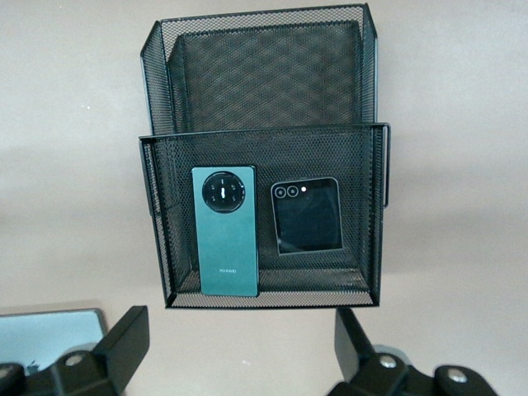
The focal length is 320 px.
fingertips to the tray @ 375,207 (millimeters) = 131 right, 30 up, 185 forward
three-part end effector move to the black phone @ 307,215 (millimeters) = 57 right, 21 up, 186 forward
the green phone @ 225,232 lateral position vs fingertips (millimeters) = 33 left
fingertips to the green phone @ 225,232 along approach axis (millimeters) = 198
